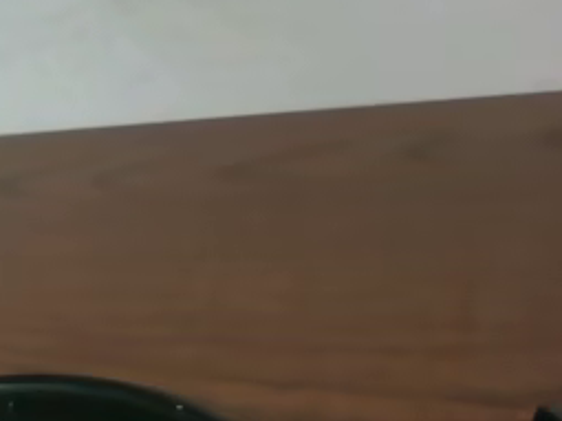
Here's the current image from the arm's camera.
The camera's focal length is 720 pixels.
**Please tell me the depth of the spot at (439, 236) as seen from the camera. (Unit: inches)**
17 inches

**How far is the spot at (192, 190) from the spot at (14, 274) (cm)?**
14 centimetres

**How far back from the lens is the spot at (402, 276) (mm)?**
408 millimetres

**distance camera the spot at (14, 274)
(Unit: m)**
0.45 metres

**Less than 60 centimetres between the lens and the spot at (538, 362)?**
Yes

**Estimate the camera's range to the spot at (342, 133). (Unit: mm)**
569 millimetres

